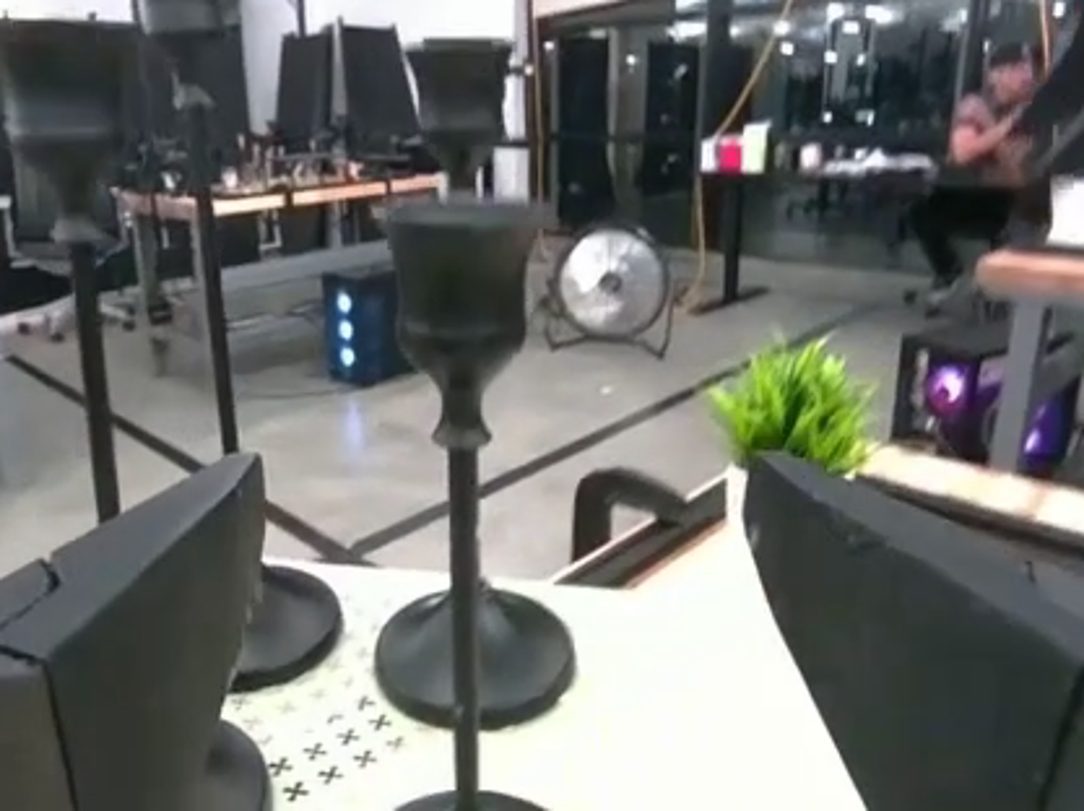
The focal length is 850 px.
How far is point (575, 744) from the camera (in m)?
0.262
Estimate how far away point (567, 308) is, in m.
3.868
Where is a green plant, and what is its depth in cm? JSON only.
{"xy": [788, 409], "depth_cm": 60.2}
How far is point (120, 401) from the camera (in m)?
3.428
